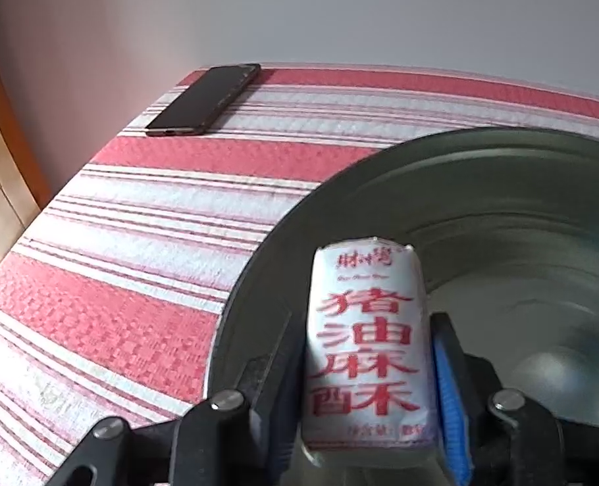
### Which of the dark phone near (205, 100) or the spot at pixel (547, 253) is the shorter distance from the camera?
The spot at pixel (547, 253).

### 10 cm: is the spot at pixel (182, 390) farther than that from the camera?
Yes.

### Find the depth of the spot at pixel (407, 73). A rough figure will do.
41 cm.

